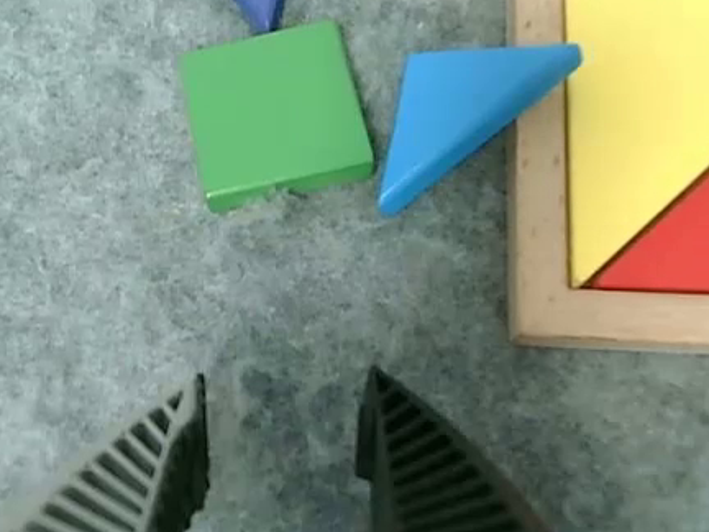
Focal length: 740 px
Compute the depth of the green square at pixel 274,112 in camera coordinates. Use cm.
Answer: It's 15.5 centimeters away.
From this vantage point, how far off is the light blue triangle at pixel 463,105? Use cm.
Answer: I'd say 15.1 centimeters.
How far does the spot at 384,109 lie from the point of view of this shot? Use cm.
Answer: Depth: 16.5 centimeters.
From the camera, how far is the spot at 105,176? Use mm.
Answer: The camera is 163 millimeters from the spot at 105,176.
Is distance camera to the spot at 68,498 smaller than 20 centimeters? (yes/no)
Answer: Yes.
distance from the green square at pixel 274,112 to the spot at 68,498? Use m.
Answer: My estimate is 0.090 meters.
